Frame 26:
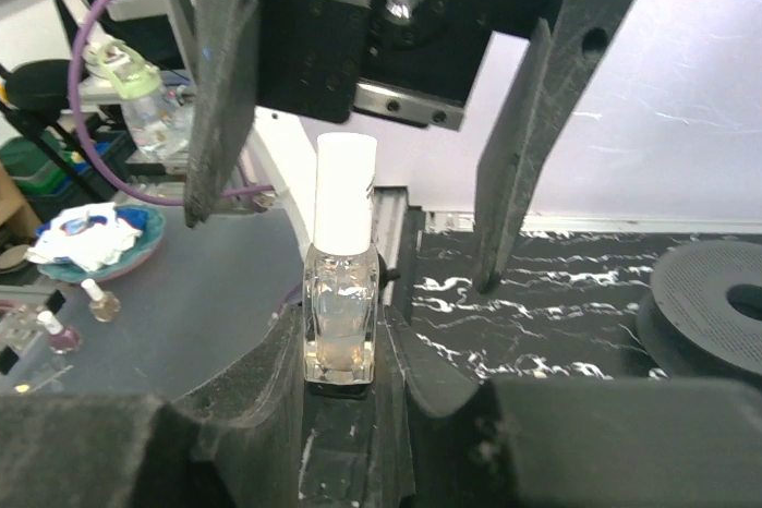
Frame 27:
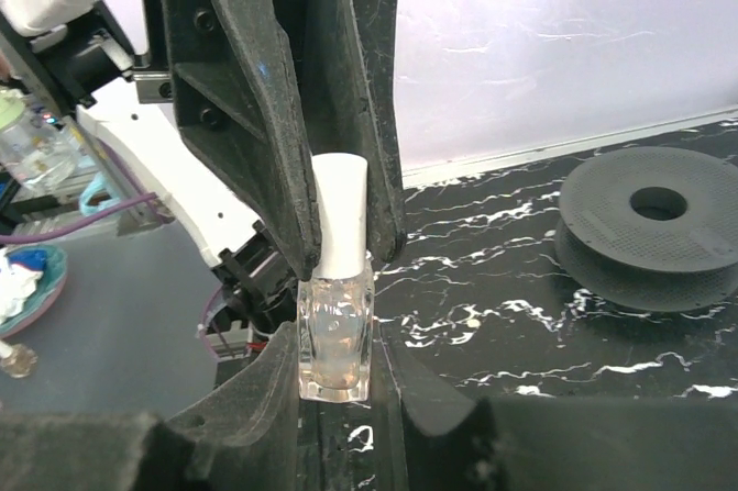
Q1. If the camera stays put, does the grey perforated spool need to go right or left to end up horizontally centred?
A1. left

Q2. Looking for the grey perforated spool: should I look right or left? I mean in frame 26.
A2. right

